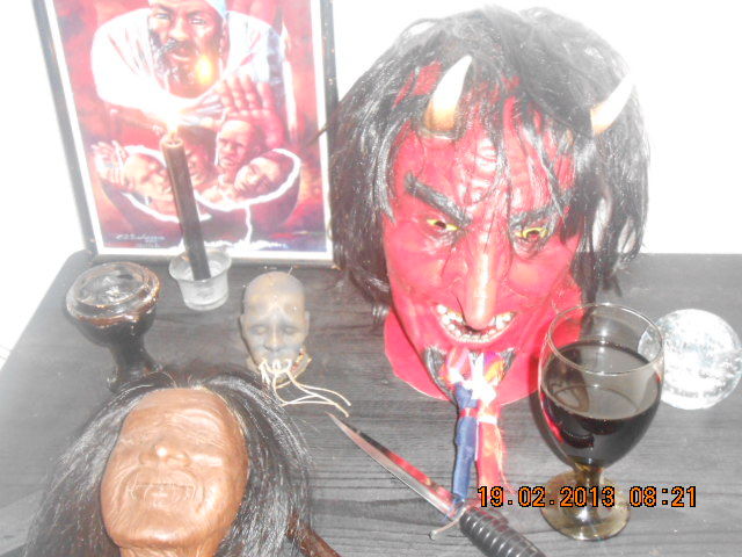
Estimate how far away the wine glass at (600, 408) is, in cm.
65.1
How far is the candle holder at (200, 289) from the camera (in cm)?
91.7
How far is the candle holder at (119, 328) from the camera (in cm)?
81.4
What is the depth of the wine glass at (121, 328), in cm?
81.4
